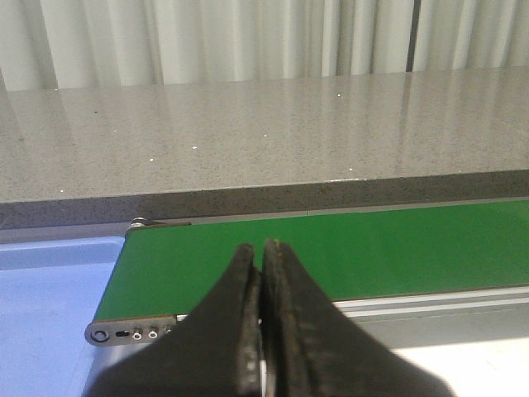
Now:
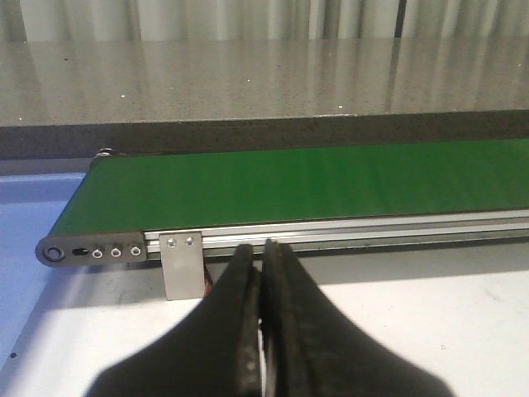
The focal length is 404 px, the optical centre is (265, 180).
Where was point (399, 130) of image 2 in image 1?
[407, 191]
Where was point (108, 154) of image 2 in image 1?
[141, 224]
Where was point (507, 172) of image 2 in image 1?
[508, 243]
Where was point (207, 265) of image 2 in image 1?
hidden
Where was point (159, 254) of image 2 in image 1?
hidden
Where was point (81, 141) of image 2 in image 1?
[116, 210]
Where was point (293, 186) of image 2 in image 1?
[307, 261]
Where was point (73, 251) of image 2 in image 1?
[117, 333]
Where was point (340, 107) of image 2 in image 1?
[351, 169]
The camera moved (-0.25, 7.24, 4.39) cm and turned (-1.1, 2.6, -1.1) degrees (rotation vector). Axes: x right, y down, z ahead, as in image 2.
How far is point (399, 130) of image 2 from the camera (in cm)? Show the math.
Same point in image 1: (407, 191)
Lens distortion: small
Without the rotation = (407, 191) rotated by (1.1, -2.6, 1.1) degrees = (387, 186)
Disparity in y = 186 - 130 = 56 px
Pixels from centre = 186 - 180 = 6 px
Depth = (focal length × move down - pixels from centre × move ahead) / disparity = (404 × 7.24 - 6 × 4.39) / 56 = (2924.96 - 26.34) / 56 = 2898.62 / 56 = 51.8 cm
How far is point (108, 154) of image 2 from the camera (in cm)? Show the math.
Same point in image 1: (141, 224)
Lens distortion: small
Without the rotation = (141, 224) rotated by (1.1, -2.6, 1.1) degrees = (120, 214)
Disparity in y = 214 - 154 = 60 px
Pixels from centre = 214 - 180 = 34 px
Depth = (focal length × move down - pixels from centre × move ahead) / disparity = (404 × 7.24 - 34 × 4.39) / 60 = (2924.96 - 149.26) / 60 = 2775.7 / 60 = 46.3 cm
